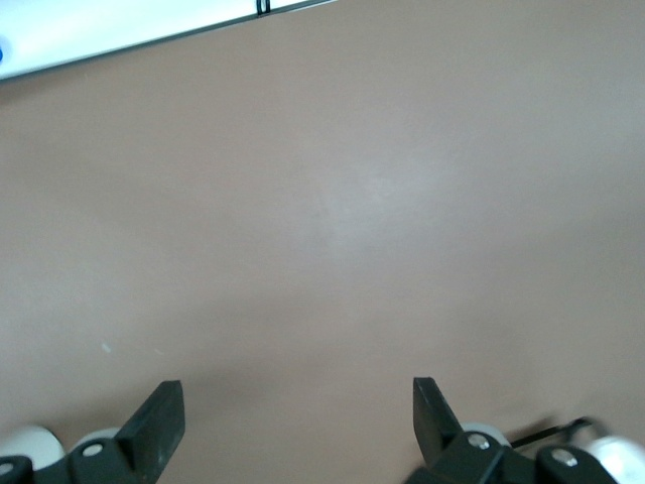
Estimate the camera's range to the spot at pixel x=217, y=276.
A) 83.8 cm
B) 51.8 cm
B
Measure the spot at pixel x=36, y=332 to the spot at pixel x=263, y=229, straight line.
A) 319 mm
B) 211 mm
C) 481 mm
A
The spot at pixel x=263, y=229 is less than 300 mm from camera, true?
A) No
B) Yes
A
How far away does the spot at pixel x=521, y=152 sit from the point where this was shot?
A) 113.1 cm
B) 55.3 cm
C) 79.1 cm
B
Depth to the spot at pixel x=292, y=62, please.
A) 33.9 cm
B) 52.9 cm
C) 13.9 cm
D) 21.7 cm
B
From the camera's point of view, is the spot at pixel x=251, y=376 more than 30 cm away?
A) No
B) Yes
B
